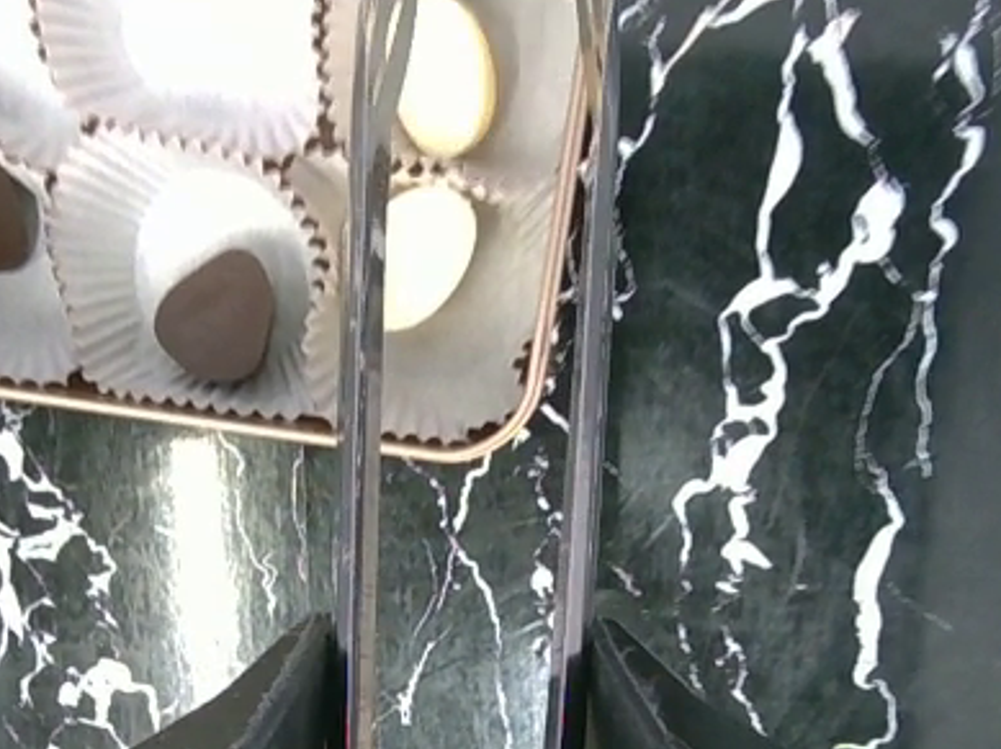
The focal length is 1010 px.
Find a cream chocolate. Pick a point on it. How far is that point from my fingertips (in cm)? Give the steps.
Where the fingertips would meet: pixel (456, 639), depth: about 14.9 cm
Cream chocolate: pixel (449, 73), depth: about 24.2 cm
Forward = object depth - fingertip depth = 24.2 - 14.9 = 9.3 cm
Right of the fingertips: about -0.3 cm
Down from the fingertips: about -12.4 cm
Straight-line distance = sqrt(forward^2 + right^2 + down^2) = sqrt(9.3^2 + (-0.3)^2 + (-12.4)^2) = 15.5 cm
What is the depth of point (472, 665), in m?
0.297
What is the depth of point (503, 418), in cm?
23.7
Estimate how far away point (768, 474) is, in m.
0.280
